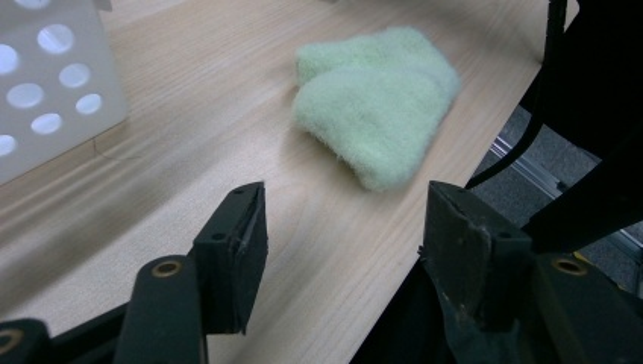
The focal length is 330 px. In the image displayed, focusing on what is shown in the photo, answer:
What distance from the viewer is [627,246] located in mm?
1265

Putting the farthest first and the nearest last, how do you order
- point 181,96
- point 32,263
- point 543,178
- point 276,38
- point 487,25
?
1. point 543,178
2. point 487,25
3. point 276,38
4. point 181,96
5. point 32,263

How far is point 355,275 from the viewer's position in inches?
5.70

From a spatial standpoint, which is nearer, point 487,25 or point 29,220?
point 29,220

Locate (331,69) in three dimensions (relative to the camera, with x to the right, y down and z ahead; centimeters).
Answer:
(0.5, -5.9, 17.1)

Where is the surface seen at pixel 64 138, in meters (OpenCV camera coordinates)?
(-0.099, -0.017, 0.125)

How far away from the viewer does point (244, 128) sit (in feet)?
0.54

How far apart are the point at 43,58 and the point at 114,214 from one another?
0.06 metres

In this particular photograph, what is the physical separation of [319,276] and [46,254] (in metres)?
0.10

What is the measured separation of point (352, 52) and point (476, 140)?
97 mm

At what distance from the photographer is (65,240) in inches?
4.72

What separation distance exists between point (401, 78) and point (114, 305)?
0.522ft

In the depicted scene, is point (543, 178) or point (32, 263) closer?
point (32, 263)

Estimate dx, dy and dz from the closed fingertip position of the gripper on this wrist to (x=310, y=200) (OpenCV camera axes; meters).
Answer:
(-0.015, 0.001, 0.041)

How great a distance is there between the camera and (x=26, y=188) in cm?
12.4

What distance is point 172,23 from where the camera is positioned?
0.18 m

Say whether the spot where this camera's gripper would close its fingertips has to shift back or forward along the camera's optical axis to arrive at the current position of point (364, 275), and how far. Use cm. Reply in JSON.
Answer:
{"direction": "forward", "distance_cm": 3.3}

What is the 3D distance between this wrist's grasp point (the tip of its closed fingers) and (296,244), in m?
0.04

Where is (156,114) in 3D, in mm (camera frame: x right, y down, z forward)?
(-77, -32, 153)

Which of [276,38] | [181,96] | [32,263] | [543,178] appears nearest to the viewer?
[32,263]

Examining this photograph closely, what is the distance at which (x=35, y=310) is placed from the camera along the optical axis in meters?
0.11

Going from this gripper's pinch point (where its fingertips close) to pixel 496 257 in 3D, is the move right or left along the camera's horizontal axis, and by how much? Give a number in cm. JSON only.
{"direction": "right", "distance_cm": 2.3}

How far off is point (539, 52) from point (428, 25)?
0.361 ft

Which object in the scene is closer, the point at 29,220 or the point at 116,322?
the point at 116,322

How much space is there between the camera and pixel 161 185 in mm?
139

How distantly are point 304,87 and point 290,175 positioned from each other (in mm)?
43

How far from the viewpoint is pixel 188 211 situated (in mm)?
137
